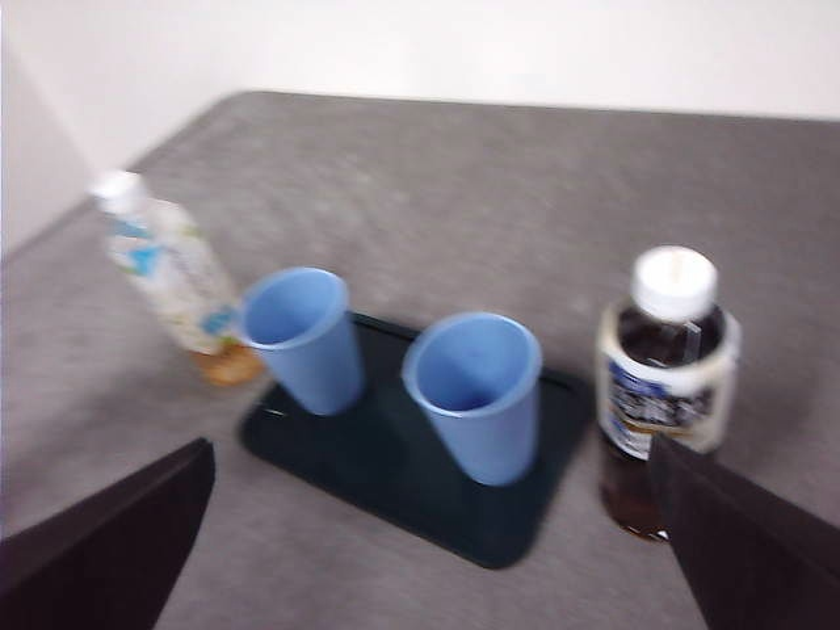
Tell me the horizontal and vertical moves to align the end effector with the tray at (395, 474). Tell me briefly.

2.6cm left and 20.1cm down, roughly.

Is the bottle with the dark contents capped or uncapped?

It is capped with a white lid.

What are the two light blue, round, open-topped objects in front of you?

Two cups

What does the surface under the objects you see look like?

A plain grey surface

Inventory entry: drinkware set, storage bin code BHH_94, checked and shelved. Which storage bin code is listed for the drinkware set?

The storage bin code listed is BHH_94.

